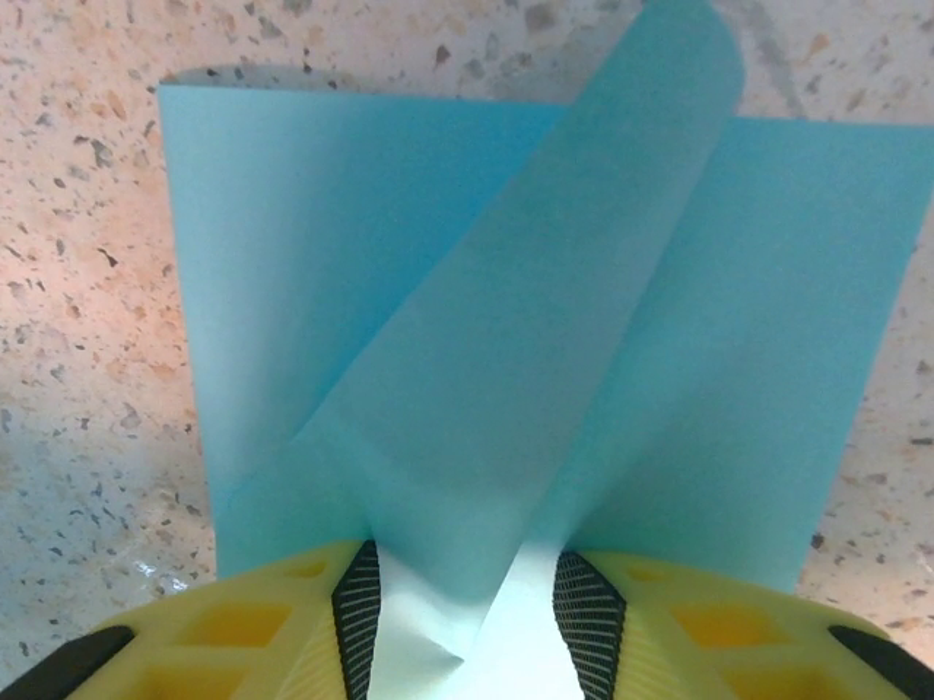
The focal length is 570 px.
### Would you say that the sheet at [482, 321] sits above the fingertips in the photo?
yes

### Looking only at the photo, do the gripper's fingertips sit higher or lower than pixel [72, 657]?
higher

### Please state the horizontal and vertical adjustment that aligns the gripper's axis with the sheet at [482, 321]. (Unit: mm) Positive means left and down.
(0, -42)

